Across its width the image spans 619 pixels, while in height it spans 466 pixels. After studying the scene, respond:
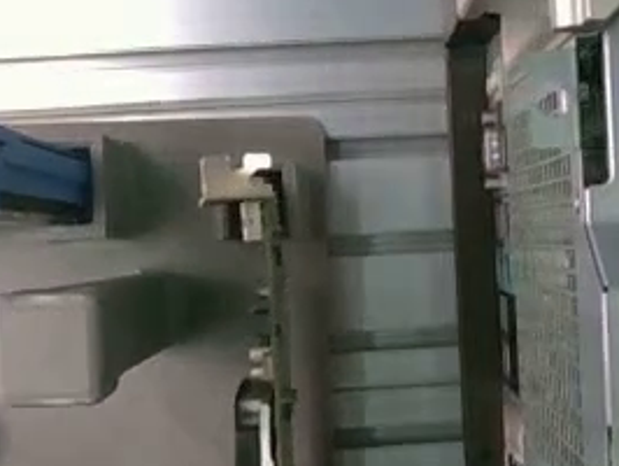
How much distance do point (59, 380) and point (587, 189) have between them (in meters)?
0.14

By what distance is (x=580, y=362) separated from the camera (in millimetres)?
232

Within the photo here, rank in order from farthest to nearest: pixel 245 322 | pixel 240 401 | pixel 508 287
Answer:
pixel 245 322 > pixel 508 287 > pixel 240 401

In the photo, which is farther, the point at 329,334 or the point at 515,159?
the point at 329,334

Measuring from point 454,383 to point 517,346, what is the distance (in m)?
0.06

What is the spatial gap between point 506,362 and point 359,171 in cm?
9.8

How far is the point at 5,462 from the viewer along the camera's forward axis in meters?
0.38

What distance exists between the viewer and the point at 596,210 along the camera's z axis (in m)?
0.22

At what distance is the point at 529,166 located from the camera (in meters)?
0.29

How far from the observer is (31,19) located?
1.271 feet

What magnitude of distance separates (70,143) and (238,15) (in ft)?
0.30

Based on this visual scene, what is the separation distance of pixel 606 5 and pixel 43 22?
0.25 m

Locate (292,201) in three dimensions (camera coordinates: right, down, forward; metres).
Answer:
(-0.006, -0.011, 0.339)

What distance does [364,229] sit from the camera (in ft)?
1.24

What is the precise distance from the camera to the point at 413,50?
37.9 centimetres

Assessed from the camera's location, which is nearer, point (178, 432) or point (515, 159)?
point (515, 159)

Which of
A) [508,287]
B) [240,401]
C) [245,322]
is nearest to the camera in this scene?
[240,401]

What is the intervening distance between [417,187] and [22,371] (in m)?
0.19

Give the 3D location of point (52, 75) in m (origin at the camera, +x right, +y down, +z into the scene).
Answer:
(-0.104, -0.064, 0.387)

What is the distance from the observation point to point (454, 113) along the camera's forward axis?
360 mm

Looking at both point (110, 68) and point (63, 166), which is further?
point (110, 68)

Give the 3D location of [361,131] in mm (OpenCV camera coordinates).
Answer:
(22, -41, 380)

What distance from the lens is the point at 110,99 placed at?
38.5 cm
